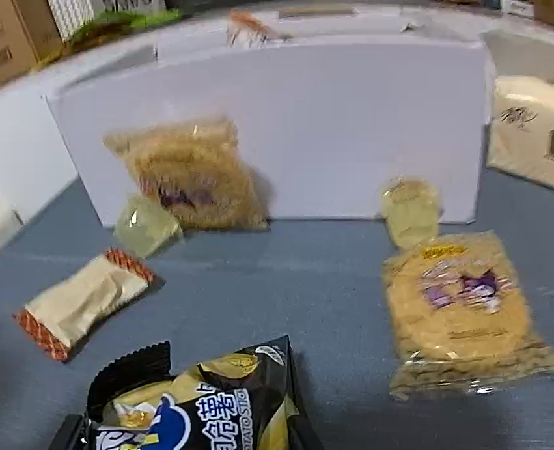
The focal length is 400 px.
which farther the point at <413, 442> or the point at <127, 236>: point at <127, 236>
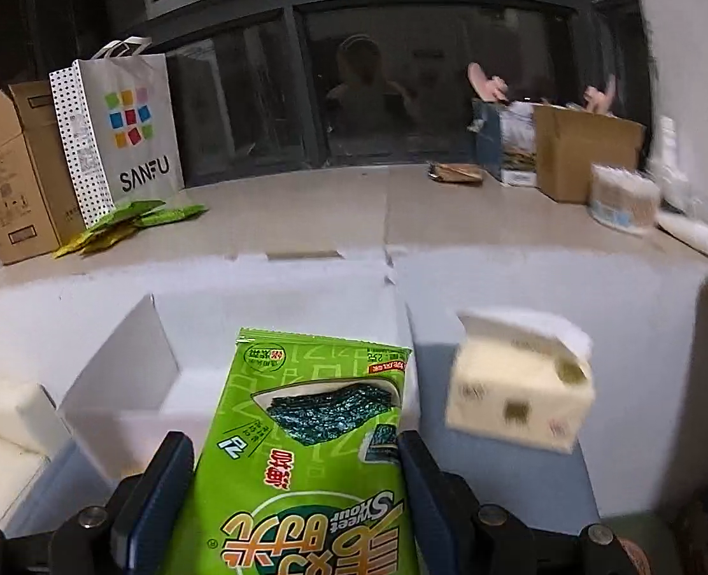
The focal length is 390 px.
which farther the point at <155, 312> or the point at <433, 475>: point at <155, 312>
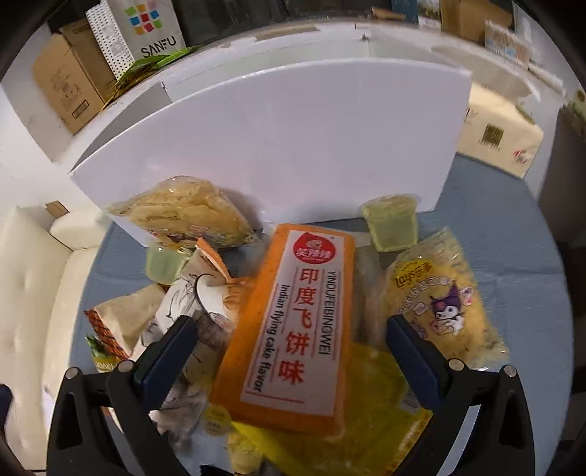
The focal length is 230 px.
which farther the point at <385, 229> or the point at <395, 392>: point at <385, 229>
